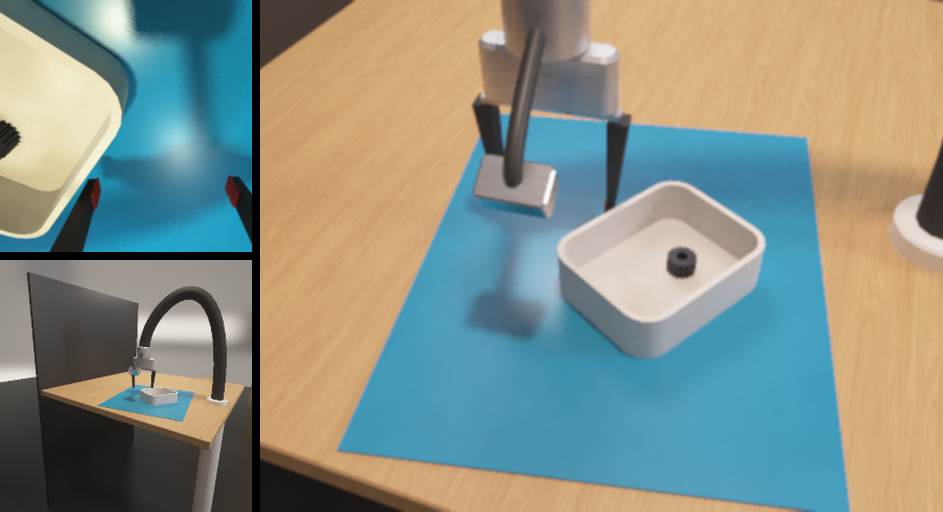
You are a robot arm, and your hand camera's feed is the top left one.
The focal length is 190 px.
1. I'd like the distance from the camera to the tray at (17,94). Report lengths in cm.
14.0 centimeters
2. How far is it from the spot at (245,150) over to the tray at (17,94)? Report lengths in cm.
18.2 centimeters
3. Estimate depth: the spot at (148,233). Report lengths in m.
0.220 meters
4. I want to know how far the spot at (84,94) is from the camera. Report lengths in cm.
13.4 centimeters
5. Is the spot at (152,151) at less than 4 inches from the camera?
no
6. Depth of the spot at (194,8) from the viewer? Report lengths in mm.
104 millimeters
